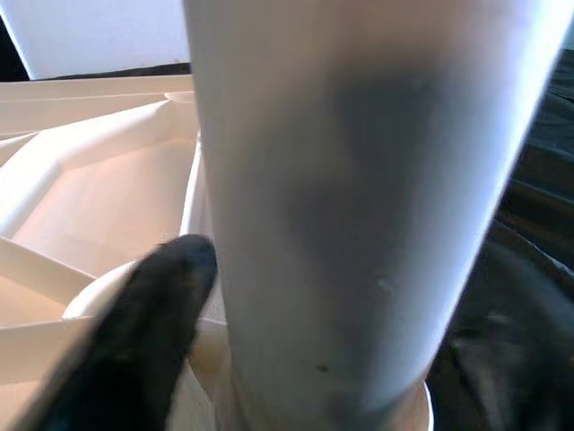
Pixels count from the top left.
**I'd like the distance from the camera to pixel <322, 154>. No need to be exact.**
0.05 metres

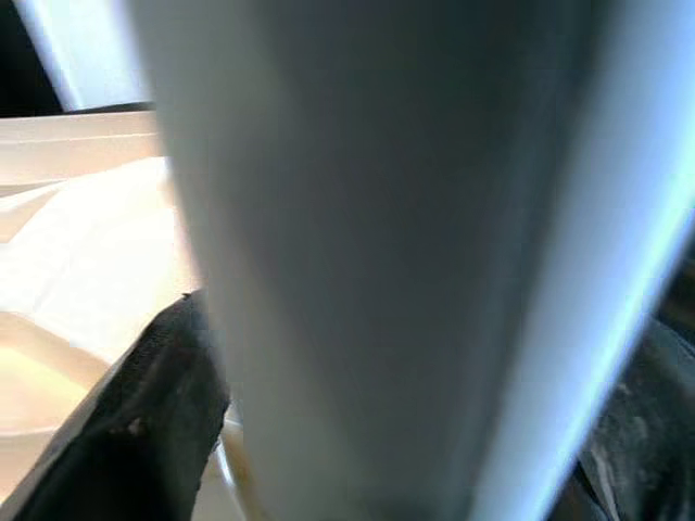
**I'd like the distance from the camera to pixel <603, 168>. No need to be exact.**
0.06 metres

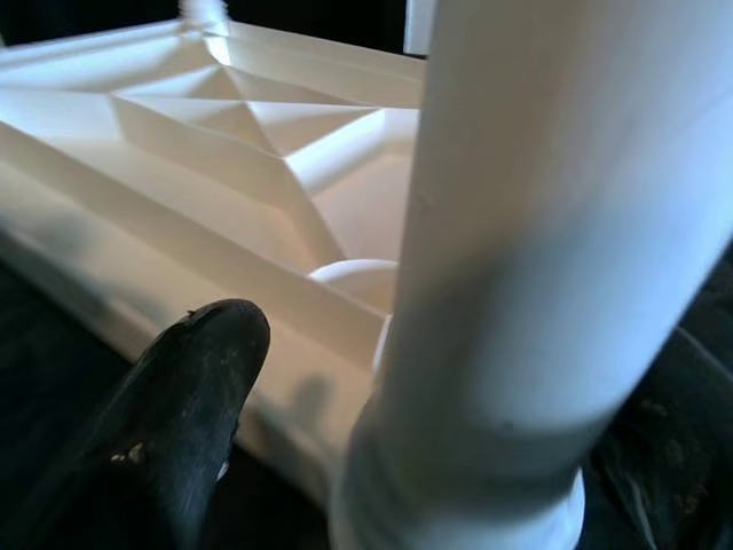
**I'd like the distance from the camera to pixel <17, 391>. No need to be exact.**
0.17 metres

